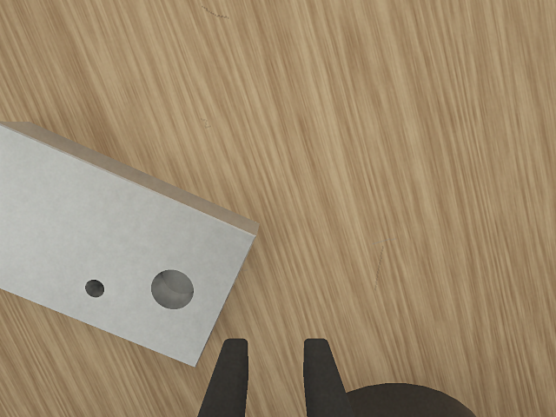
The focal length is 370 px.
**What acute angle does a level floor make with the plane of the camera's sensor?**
13°.

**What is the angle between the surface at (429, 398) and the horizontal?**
90°.

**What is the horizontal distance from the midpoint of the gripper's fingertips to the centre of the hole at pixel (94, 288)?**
2.6 in.

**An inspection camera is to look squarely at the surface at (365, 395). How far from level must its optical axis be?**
0°.

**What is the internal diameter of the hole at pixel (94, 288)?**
0.3 in.

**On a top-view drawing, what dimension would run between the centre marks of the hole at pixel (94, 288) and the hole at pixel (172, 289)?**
1.1 in.

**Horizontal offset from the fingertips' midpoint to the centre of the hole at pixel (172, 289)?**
1.5 in.

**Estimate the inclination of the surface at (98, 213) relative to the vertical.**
90°.

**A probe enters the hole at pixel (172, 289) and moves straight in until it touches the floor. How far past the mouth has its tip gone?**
0.5 in.

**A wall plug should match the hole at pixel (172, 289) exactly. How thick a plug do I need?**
0.6 in.

